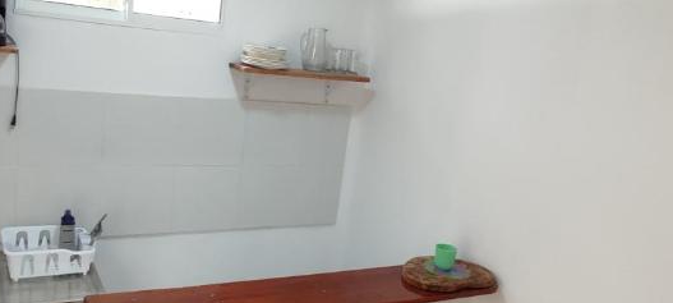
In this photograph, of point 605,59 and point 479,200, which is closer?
point 605,59

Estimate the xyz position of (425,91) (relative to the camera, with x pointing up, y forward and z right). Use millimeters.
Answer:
(267, 2605, 399)

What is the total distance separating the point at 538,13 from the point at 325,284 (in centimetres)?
121

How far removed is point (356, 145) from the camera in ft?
10.2

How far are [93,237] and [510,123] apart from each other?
1.73 meters

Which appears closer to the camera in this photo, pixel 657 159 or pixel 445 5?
pixel 657 159

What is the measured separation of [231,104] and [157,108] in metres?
0.34

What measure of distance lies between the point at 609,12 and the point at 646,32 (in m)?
0.14

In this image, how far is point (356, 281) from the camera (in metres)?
2.12

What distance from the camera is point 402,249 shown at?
2728 millimetres

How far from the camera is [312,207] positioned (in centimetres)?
309

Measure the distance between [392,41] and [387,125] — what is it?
41 centimetres

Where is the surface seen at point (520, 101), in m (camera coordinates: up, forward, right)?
(0.18, 2.10, 0.66)

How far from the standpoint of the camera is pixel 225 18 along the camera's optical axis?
2.67 metres

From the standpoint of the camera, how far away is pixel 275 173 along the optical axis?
294 centimetres

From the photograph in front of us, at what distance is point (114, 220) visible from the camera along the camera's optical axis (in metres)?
2.59

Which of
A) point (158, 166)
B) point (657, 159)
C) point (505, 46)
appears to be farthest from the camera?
point (158, 166)

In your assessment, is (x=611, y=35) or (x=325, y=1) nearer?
(x=611, y=35)

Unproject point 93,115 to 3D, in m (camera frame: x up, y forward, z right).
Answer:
(0.15, 2.47, -1.02)

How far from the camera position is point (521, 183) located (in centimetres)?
208

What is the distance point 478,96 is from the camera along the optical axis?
7.53 feet

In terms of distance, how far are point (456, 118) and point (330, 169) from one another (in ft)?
2.94

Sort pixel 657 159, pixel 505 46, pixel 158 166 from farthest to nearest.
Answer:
1. pixel 158 166
2. pixel 505 46
3. pixel 657 159
